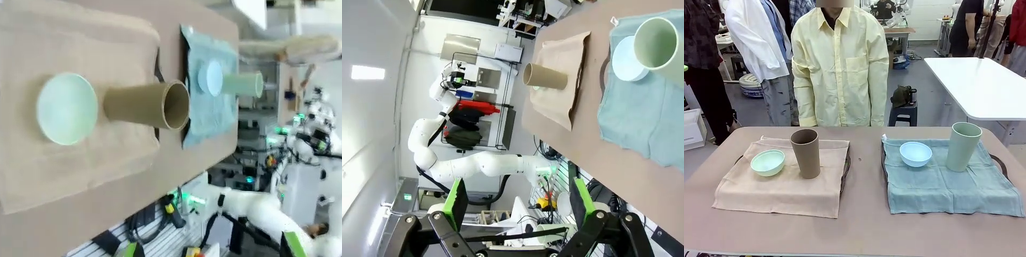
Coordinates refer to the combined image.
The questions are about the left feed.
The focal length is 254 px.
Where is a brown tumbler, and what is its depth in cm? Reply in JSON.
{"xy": [147, 105], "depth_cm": 44.7}
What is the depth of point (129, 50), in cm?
57.1
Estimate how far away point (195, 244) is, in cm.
125.3
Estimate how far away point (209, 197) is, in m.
1.092
